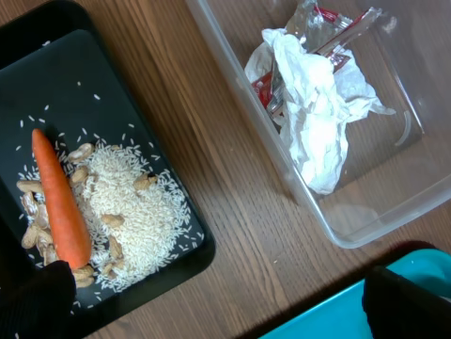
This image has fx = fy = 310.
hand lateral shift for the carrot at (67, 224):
5.6 inches to the left
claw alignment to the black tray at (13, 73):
7.9 inches to the left, then 1.1 inches up
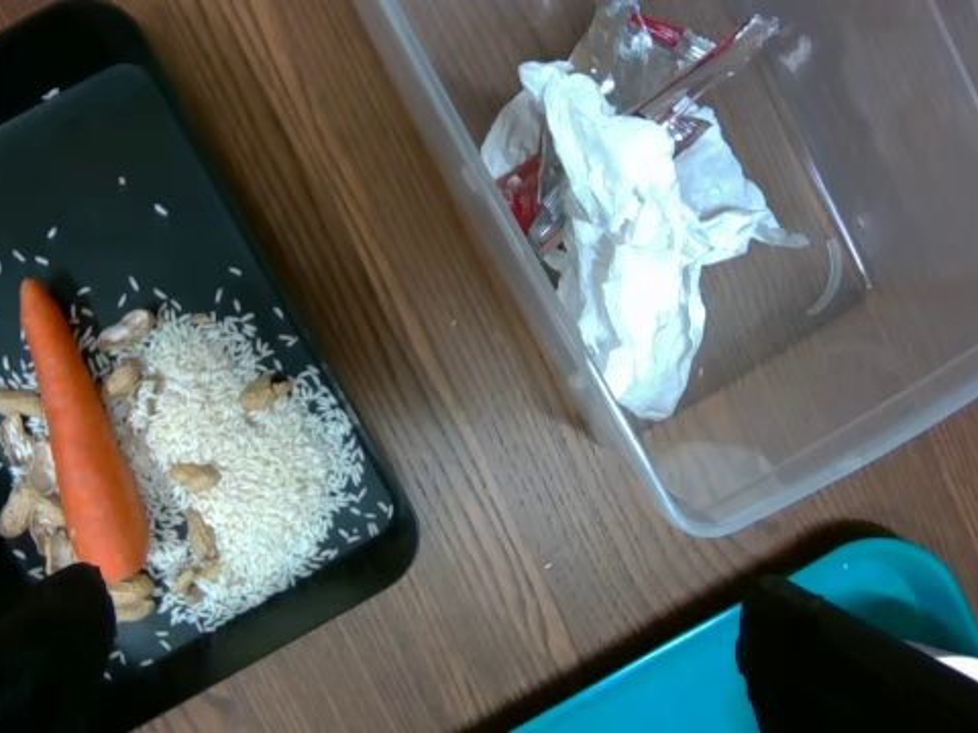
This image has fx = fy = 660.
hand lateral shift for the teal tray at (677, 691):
5.0 inches to the right
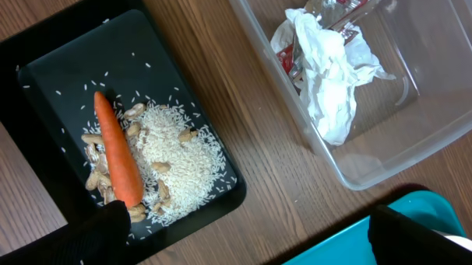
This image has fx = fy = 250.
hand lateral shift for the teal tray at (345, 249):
4.9 inches to the right
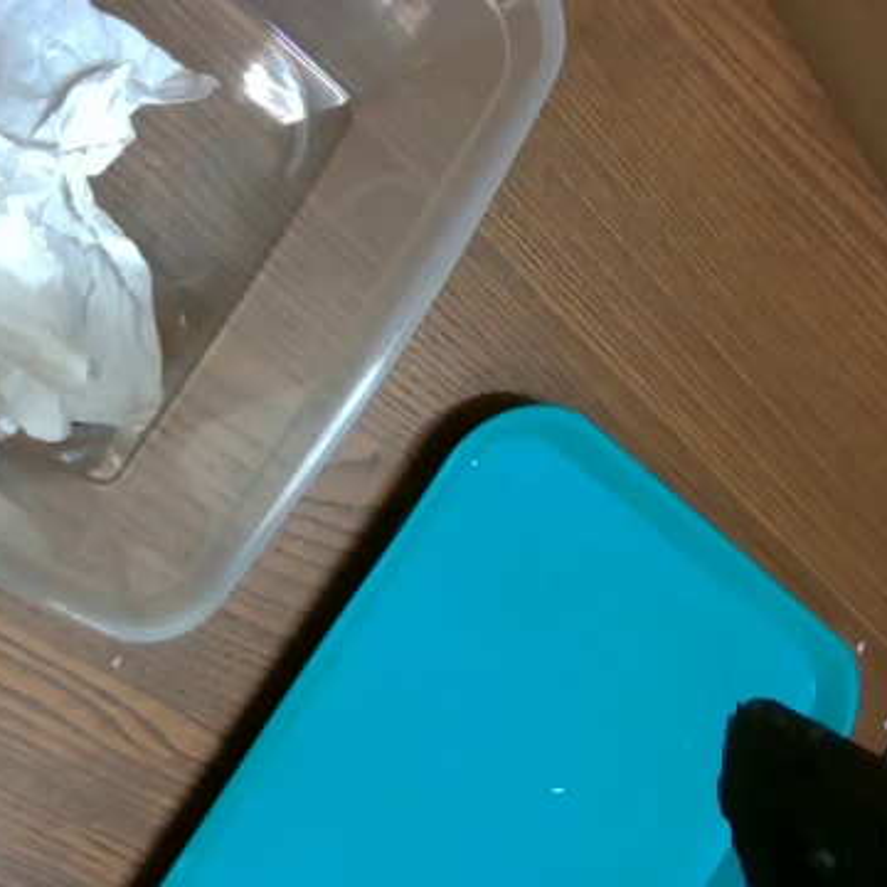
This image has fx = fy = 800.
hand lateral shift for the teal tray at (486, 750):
2.5 inches to the right
